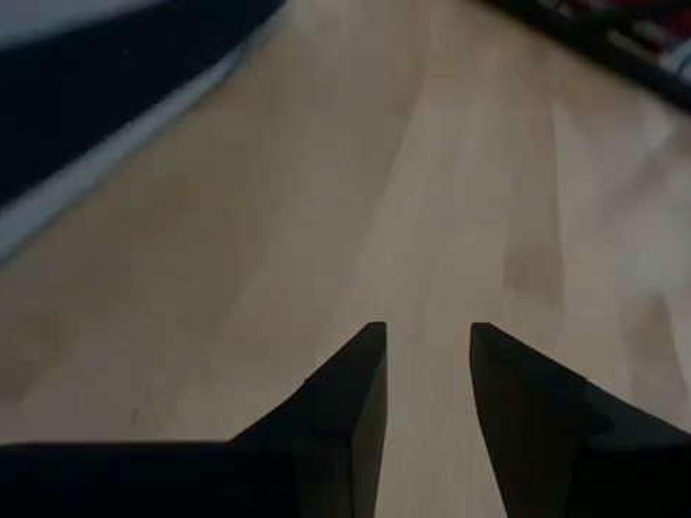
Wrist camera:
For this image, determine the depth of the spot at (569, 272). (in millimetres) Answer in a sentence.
The spot at (569, 272) has a depth from the camera of 295 mm.

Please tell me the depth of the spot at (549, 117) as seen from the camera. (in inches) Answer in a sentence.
The distance between the lens and the spot at (549, 117) is 17.1 in.

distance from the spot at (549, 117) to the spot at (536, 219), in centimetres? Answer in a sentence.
The estimated distance from the spot at (536, 219) to the spot at (549, 117) is 16.9 cm.

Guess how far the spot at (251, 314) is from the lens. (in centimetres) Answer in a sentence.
The range from the camera to the spot at (251, 314) is 20.7 cm.

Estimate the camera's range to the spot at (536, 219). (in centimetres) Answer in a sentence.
The z-distance from the camera to the spot at (536, 219) is 32.0 cm.

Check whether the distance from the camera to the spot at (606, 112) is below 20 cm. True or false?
false

